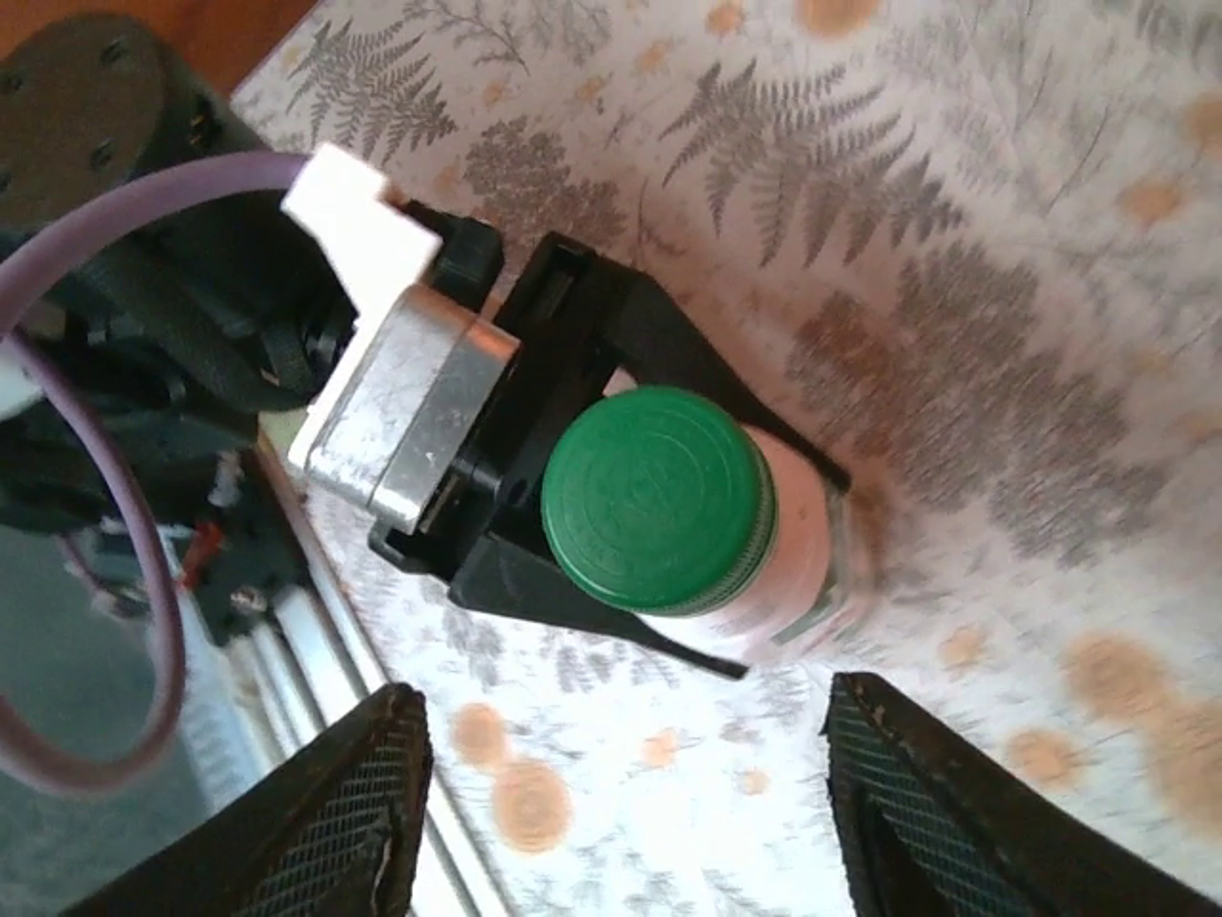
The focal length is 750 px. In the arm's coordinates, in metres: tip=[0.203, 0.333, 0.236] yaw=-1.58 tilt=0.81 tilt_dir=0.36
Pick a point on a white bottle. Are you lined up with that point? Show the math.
White bottle: pixel (812, 558)
Going straight down, the gripper lands at: (824, 682)
Offset right in the image ≈ 0.016 m
Offset up in the image ≈ 0.029 m
Image right, in the arm's axes = (cos(yaw), sin(yaw)) = (cos(-1.58), sin(-1.58)) = (-0.009, -1.000)
Image up, in the arm's axes = (-sin(yaw), cos(yaw)) = (1.000, -0.009)
Move = offset right × image right + offset up × image up = 0.016 × (-0.009, -1.000) + 0.029 × (1.000, -0.009) = (0.029, -0.016) m
Target = tip + move = (0.203, 0.333) + (0.029, -0.016) = (0.232, 0.317) m
Length of the move = √(0.029² + (-0.016)²) = 0.033 m
Lined up (within 0.02 m)? 0.033 ≥ 0.02, so no
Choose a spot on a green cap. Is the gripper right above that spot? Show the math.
Green cap: pixel (659, 501)
Going straight down, the gripper lands at: (824, 682)
Offset right in the image ≈ -0.003 m
Offset up in the image ≈ 0.034 m
Image right, in the arm's axes = (cos(yaw), sin(yaw)) = (cos(-1.58), sin(-1.58)) = (-0.009, -1.000)
Image up, in the arm's axes = (-sin(yaw), cos(yaw)) = (1.000, -0.009)
Move = offset right × image right + offset up × image up = -0.003 × (-0.009, -1.000) + 0.034 × (1.000, -0.009) = (0.034, 0.003) m
Target = tip + move = (0.203, 0.333) + (0.034, 0.003) = (0.237, 0.336) m
Length of the move = √(0.034² + 0.003²) = 0.034 m
Lined up (within 0.02 m)? 0.034 ≥ 0.02, so no
